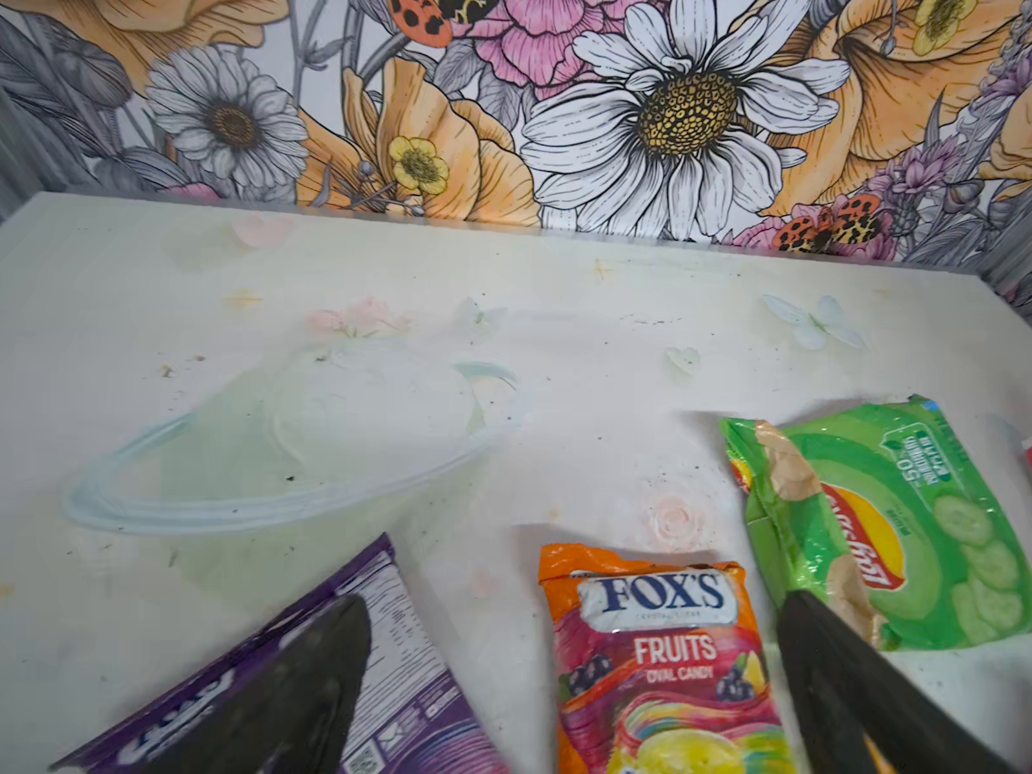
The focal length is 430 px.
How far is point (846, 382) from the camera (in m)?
0.44
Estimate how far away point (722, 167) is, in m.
0.51
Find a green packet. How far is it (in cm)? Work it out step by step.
Position in the image: (874, 520)
Edges: (872, 405), (907, 649)
Apparent size = sqrt((907 - 872)^2 + (649 - 405)^2) = 246 px
Physical size ≈ 17.2 cm
Distance = focal length * physical size / apparent size = 430 * 17.2 / 246 = 30.1 cm
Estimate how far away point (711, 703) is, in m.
0.21
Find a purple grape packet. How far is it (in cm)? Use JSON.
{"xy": [415, 732], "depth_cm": 19.2}
